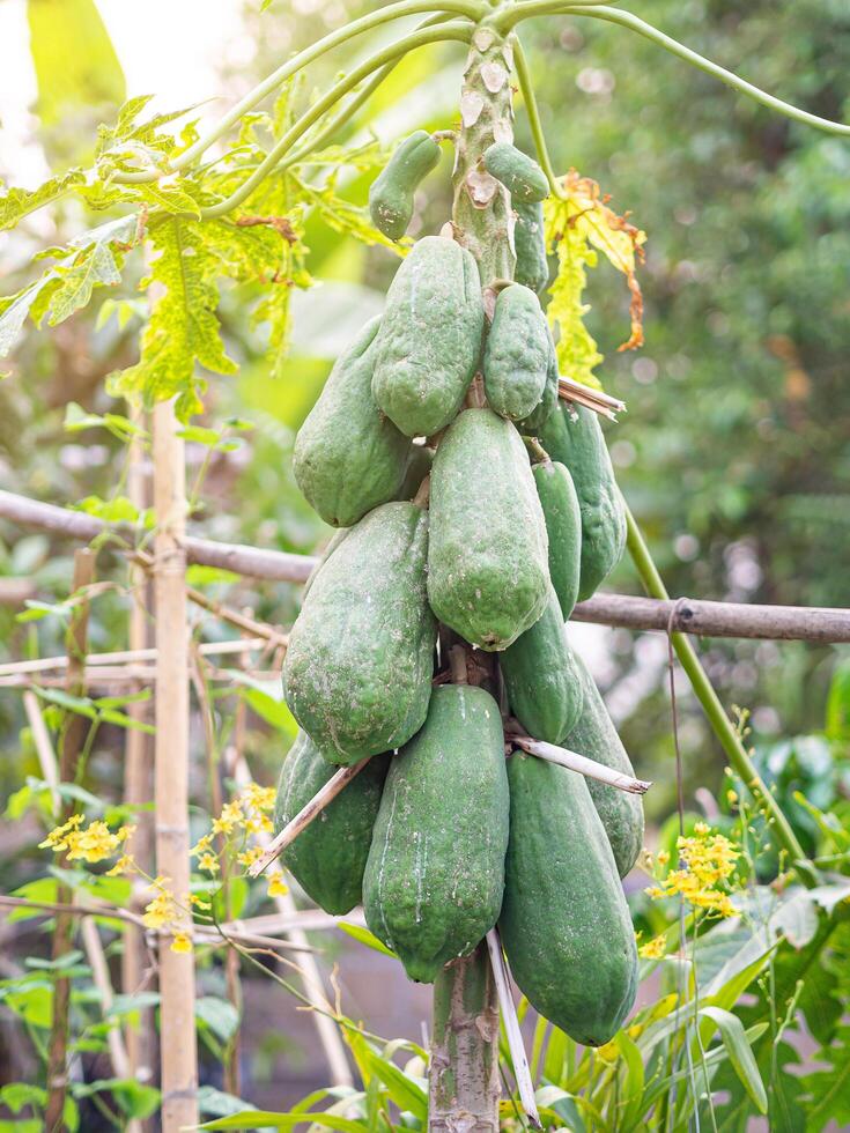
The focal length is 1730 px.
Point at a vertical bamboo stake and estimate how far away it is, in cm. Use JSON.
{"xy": [176, 772], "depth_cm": 155.3}
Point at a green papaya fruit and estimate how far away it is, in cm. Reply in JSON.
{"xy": [442, 835], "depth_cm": 109.8}
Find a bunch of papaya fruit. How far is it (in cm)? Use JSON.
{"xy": [478, 582], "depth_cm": 109.0}
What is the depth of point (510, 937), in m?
1.144
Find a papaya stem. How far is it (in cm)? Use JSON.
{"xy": [717, 712], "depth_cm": 140.3}
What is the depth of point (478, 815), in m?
1.107
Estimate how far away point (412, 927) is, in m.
1.096
